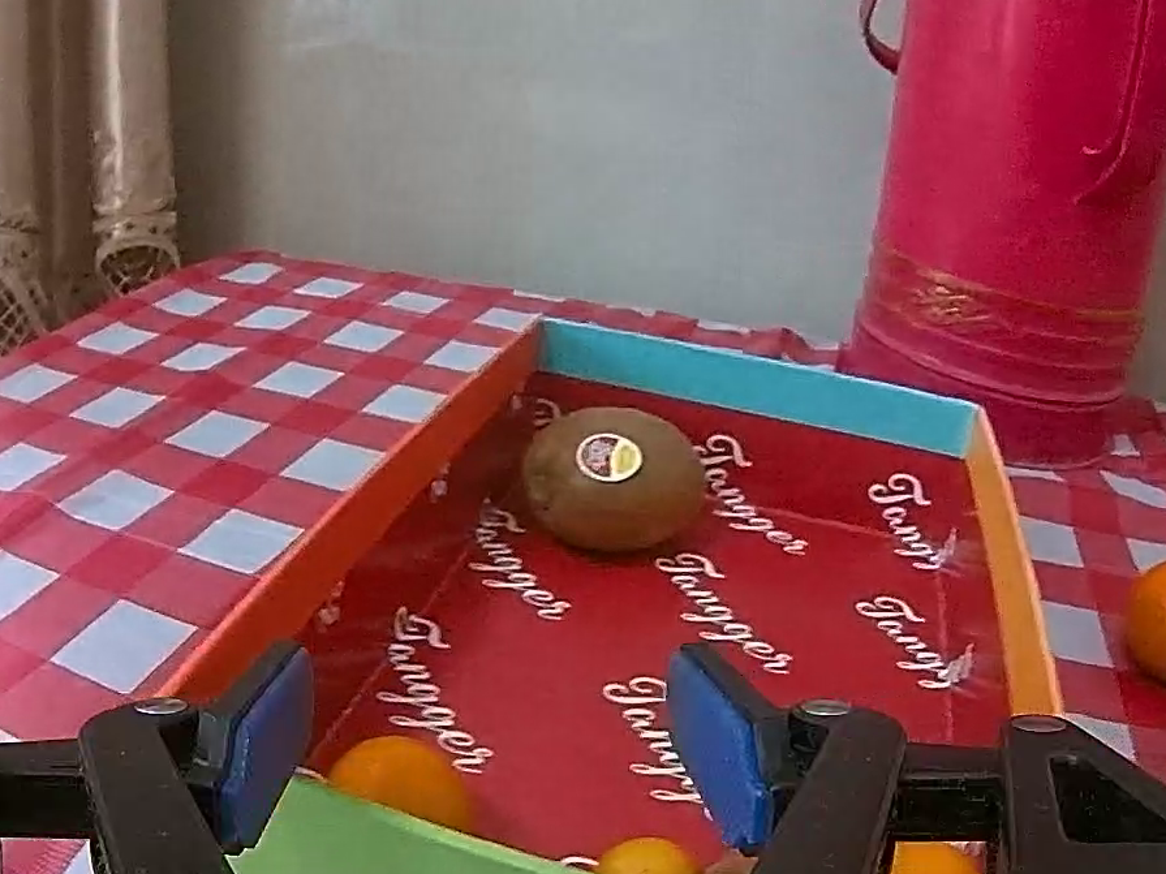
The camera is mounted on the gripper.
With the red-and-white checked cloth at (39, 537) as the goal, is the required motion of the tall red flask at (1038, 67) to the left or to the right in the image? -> left
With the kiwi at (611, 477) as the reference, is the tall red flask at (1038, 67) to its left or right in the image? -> right
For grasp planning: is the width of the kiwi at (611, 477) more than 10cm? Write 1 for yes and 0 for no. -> 0
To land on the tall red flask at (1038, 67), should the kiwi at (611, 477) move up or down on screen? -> up
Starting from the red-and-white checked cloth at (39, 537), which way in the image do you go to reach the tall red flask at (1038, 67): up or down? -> up
